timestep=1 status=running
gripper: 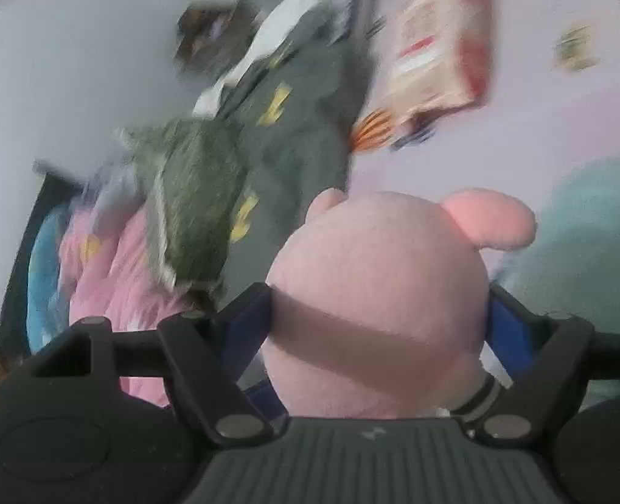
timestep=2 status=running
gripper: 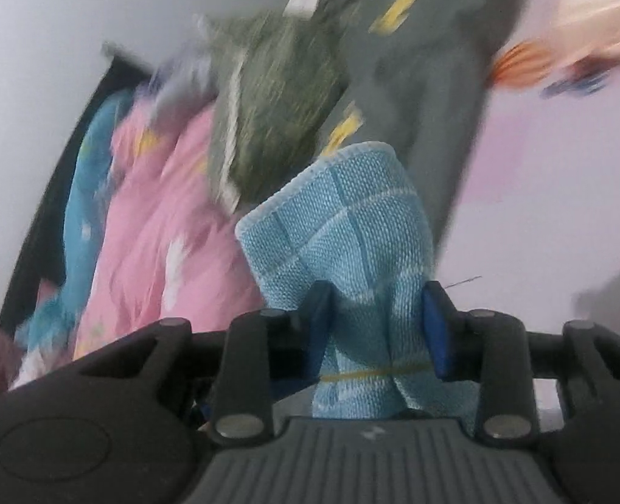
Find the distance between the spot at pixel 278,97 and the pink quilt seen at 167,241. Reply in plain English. Best guess: 25.7 centimeters.
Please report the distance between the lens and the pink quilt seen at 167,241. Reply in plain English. 63.0 centimeters or so.
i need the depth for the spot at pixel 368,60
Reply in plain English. 48.2 centimeters, roughly.
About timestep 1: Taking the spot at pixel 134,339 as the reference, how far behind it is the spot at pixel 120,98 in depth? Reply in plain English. By about 244.3 centimeters.
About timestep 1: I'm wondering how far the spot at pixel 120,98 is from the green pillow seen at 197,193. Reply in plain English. It's about 220.2 centimeters.
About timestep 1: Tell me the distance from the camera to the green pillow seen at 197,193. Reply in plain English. Looks like 74.5 centimeters.
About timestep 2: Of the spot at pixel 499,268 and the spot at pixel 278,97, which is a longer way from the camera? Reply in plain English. That's the spot at pixel 278,97.
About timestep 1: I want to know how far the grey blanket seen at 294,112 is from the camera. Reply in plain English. About 61.2 centimeters.
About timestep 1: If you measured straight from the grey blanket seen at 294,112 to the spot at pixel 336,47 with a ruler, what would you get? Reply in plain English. Around 11.2 centimeters, point to point.
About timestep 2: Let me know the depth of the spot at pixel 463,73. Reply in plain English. The spot at pixel 463,73 sits about 40.8 centimeters away.
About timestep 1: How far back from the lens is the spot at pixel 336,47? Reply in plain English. That's 59.5 centimeters.
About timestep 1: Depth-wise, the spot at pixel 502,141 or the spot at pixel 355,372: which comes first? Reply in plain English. The spot at pixel 355,372 is nearer the lens.
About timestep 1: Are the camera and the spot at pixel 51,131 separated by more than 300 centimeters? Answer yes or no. No
